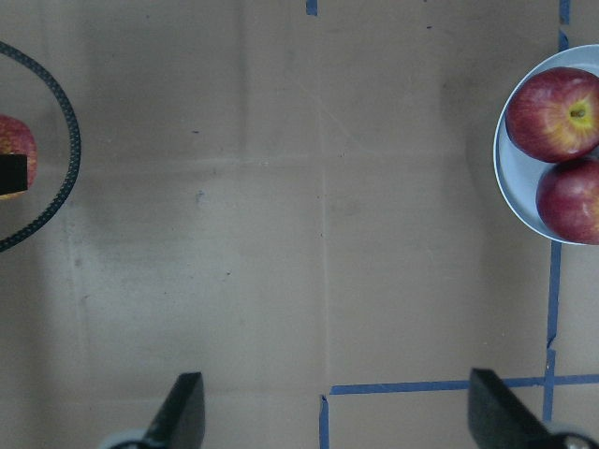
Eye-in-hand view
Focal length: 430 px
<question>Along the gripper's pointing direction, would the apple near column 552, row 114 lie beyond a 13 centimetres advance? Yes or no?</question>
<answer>yes</answer>
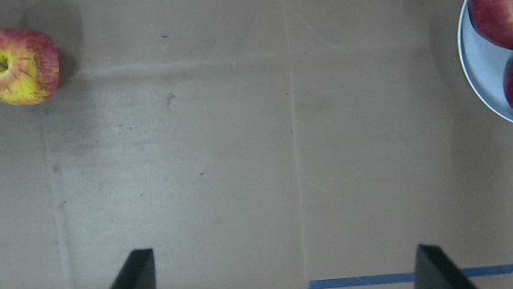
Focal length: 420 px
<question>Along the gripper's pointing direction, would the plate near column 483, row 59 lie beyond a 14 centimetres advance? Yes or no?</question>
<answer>yes</answer>
